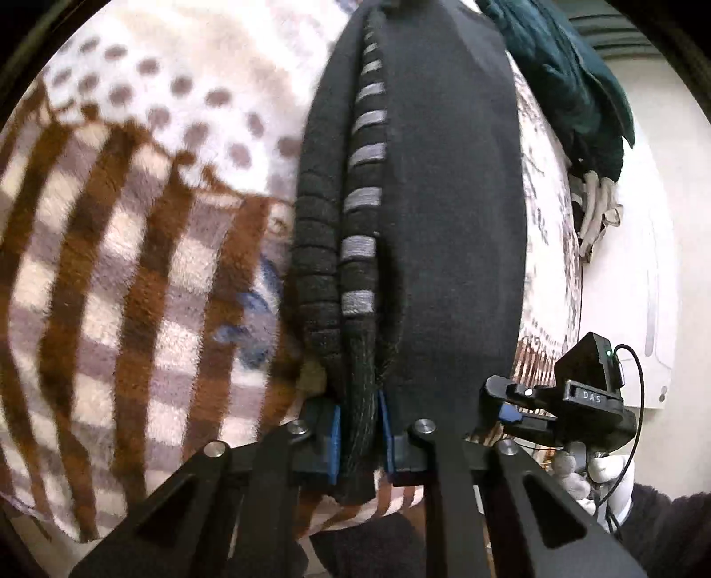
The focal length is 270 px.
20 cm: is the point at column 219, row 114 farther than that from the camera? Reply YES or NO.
NO
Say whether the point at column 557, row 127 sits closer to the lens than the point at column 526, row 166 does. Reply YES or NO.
NO
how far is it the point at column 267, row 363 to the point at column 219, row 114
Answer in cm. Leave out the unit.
11.5
